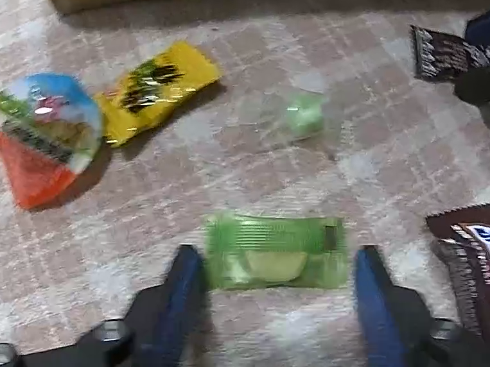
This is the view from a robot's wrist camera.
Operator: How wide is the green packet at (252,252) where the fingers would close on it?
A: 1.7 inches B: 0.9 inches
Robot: B
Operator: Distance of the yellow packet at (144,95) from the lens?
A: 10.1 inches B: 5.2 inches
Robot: B
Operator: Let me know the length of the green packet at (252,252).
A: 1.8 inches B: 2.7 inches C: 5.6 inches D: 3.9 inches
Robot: A
